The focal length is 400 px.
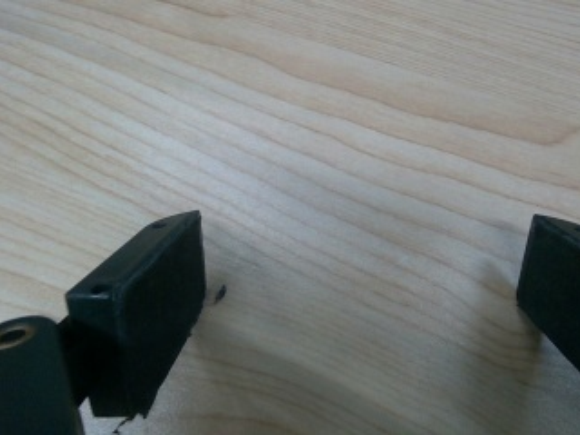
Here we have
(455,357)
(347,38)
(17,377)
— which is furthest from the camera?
(347,38)

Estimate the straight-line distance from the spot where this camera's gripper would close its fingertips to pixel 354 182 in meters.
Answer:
0.018

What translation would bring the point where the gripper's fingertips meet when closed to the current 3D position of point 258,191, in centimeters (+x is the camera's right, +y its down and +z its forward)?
(-2.7, -1.4, 0.7)

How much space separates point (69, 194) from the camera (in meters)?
0.123

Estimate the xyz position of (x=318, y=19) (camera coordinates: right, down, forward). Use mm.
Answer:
(11, -77, 151)

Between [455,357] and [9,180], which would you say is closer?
[455,357]

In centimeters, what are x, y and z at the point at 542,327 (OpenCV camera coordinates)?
(5.6, 2.4, 8.3)

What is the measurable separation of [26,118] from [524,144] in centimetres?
16.3

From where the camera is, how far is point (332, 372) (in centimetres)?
9.5

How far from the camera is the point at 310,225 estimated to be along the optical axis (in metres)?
0.111

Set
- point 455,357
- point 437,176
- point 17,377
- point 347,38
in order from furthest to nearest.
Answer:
1. point 347,38
2. point 437,176
3. point 455,357
4. point 17,377

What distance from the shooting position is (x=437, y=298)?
10.0 centimetres

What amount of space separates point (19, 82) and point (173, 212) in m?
0.082

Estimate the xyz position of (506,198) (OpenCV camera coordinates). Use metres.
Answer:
(0.063, -0.006, 0.110)

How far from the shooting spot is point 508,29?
0.142 meters

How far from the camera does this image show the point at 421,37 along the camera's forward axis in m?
0.143

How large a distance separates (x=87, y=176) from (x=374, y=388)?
103 mm

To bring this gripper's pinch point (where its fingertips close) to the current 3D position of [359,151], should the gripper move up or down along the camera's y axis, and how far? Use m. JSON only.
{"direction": "up", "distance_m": 0.027}

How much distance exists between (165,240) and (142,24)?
0.116 m

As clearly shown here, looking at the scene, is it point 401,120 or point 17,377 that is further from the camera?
point 401,120

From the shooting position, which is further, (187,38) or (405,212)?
(187,38)

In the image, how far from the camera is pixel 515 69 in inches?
5.21

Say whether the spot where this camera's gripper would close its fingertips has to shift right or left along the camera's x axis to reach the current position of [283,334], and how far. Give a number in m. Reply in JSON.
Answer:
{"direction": "left", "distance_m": 0.019}

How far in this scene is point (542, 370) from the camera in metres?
0.090

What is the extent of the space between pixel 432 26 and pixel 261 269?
4.45 inches

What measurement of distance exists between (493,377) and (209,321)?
0.071 m

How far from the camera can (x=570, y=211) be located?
0.107m
